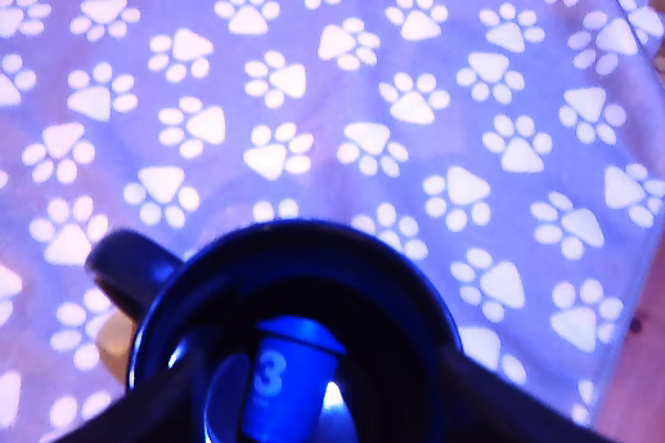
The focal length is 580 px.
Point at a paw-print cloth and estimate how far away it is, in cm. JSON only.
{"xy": [470, 93], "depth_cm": 28.8}
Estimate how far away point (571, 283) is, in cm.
25.1
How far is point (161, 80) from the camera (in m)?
0.283
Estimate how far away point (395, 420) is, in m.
0.183
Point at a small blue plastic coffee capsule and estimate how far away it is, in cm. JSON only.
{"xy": [299, 353], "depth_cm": 19.6}
